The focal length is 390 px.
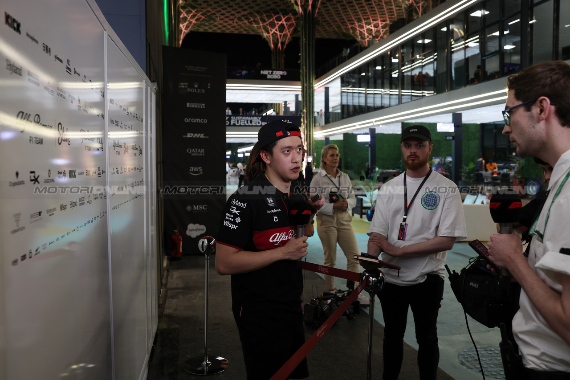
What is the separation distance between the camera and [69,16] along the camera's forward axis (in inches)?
43.9

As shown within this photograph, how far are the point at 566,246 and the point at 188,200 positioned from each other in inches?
233

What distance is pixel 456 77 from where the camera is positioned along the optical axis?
15.1 metres

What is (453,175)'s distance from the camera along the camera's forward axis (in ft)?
56.6

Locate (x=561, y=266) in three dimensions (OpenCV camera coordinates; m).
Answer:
(0.69, 0.19, 0.97)

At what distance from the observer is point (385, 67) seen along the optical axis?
21266mm

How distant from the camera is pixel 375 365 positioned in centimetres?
299

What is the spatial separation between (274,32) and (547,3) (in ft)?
62.6

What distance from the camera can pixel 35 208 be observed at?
89 cm

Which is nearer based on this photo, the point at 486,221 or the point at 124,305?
the point at 124,305

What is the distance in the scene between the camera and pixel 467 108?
14.6 metres

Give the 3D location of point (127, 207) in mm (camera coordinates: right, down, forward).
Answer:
(-831, 94, 2037)

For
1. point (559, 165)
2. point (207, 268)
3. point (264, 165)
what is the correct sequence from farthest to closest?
point (207, 268)
point (264, 165)
point (559, 165)

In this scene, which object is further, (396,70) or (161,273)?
(396,70)

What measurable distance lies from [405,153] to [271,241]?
1184 millimetres

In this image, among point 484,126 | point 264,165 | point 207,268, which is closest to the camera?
point 264,165

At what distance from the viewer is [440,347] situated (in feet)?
10.8

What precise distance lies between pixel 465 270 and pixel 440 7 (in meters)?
15.8

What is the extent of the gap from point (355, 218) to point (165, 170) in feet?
19.9

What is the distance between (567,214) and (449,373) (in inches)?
90.3

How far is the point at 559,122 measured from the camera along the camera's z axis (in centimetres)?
115

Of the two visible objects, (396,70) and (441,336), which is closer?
(441,336)

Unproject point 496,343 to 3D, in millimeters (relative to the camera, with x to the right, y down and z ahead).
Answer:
(1841, 1332, 3363)
